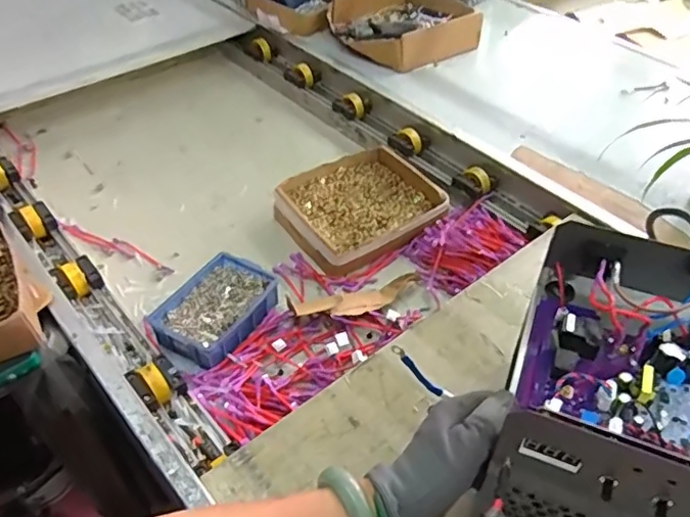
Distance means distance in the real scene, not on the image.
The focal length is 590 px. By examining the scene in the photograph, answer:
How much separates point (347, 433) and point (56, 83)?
86.6cm

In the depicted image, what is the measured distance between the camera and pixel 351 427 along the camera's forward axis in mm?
577

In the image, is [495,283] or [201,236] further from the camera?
[201,236]

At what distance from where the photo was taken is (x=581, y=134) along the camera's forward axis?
1.10 m

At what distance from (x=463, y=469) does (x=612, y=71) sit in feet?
3.06

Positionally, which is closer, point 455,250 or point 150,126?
point 455,250

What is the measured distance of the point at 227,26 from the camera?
1.23m

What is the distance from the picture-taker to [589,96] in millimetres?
1107

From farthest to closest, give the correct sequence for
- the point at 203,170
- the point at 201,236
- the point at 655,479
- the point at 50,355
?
the point at 203,170
the point at 201,236
the point at 50,355
the point at 655,479

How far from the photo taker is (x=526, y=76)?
1244 millimetres

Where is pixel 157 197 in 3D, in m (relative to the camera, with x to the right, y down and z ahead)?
(-0.306, -0.099, 0.980)

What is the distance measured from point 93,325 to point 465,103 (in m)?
0.70

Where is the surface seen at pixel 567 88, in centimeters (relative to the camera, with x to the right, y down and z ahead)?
(44.0, -33.4, 115.5)

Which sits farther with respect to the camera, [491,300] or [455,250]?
[455,250]

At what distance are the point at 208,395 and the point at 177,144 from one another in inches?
22.79

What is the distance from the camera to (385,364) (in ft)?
2.07

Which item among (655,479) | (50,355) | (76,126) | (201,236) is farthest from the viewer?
(76,126)

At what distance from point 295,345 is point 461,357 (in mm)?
215

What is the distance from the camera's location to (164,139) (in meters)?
1.11

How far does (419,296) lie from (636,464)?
0.47 m

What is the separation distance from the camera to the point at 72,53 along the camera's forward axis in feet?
3.90

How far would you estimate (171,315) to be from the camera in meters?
0.74

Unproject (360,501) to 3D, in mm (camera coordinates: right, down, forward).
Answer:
(11, 167, 396)
